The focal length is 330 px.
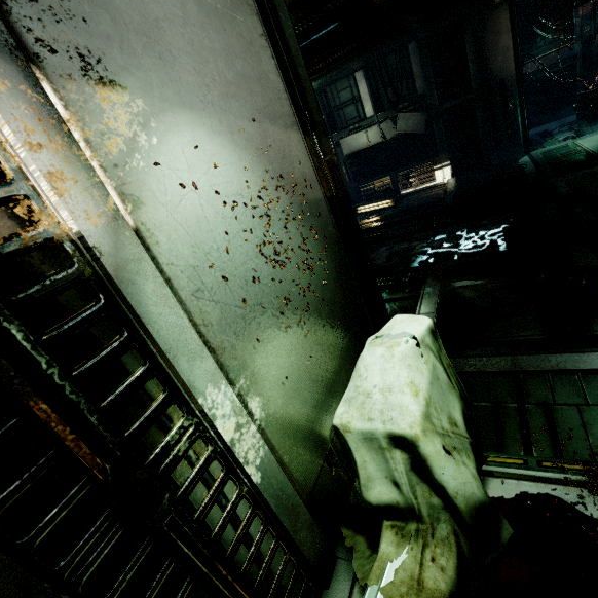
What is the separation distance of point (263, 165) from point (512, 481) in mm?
2298

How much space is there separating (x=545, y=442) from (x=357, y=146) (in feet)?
40.3

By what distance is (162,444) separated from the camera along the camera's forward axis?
3.71ft

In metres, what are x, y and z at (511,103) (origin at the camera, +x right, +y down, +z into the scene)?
(6.50, -6.00, 9.90)

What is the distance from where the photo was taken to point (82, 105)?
107 cm

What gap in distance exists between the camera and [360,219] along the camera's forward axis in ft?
38.2

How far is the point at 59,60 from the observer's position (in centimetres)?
103

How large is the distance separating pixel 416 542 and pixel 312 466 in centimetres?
61

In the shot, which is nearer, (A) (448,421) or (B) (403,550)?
(B) (403,550)

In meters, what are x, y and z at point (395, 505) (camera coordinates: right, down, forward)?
(0.47, 1.00, 1.57)

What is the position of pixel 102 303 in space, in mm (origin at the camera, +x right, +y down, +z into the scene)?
(-605, 14, 1033)

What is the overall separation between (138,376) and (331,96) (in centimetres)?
1323

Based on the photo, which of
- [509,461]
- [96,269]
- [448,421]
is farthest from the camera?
[509,461]

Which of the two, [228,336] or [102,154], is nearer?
[102,154]

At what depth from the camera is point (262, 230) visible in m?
1.77

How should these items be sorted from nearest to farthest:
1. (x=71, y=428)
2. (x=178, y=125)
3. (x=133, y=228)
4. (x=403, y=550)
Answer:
(x=71, y=428), (x=133, y=228), (x=178, y=125), (x=403, y=550)

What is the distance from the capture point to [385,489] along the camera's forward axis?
1585 millimetres

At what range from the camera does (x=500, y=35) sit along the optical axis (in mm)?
9256

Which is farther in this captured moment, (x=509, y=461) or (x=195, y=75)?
(x=509, y=461)

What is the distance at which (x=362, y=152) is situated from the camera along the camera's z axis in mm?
12381

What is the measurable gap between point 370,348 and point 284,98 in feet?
5.56

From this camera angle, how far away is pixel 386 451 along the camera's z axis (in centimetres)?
154

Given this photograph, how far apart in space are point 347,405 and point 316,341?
0.51 metres
